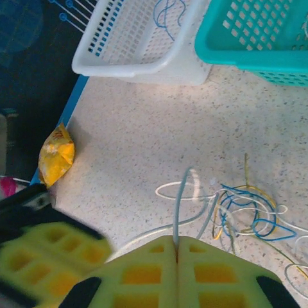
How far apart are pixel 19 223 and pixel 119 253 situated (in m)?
0.266

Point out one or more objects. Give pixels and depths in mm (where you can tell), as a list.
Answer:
- cables (253, 222)
- white basket (147, 68): 289 mm
- desk (160, 128): 401 mm

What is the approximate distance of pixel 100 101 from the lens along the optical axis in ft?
1.835

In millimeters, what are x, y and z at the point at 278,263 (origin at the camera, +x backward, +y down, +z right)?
(-229, 105, 119)

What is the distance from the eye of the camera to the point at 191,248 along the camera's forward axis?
0.080 metres

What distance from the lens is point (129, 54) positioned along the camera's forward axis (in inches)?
19.38

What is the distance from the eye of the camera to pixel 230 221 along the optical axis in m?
0.274

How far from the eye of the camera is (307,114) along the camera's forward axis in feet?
0.828

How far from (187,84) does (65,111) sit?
0.432 m

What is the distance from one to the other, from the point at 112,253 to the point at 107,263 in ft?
0.200

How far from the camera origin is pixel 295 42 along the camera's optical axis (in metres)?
0.281

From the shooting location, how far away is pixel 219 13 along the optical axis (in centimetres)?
24.5

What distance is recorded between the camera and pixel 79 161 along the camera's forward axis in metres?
0.542

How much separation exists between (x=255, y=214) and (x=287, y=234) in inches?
1.47

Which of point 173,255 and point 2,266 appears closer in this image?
point 173,255

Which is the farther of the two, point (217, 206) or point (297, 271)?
point (217, 206)

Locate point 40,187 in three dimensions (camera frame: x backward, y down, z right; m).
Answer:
(-0.182, 0.023, -0.079)
